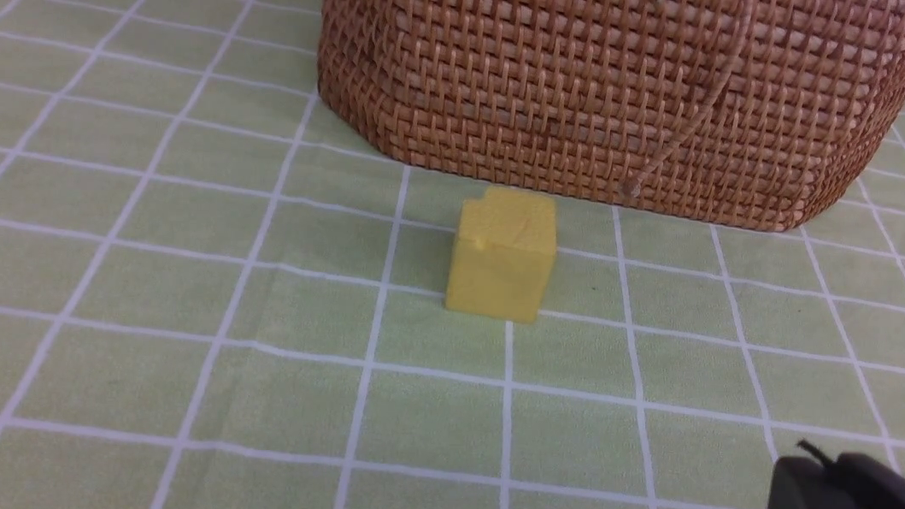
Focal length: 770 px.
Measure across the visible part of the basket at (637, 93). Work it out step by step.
Physical size: about 24.8 cm
Edges: (337, 115), (897, 115)
Apparent size = 897 - 337 = 560 px
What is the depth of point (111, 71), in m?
0.32
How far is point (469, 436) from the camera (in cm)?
23.9
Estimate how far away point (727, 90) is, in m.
0.31
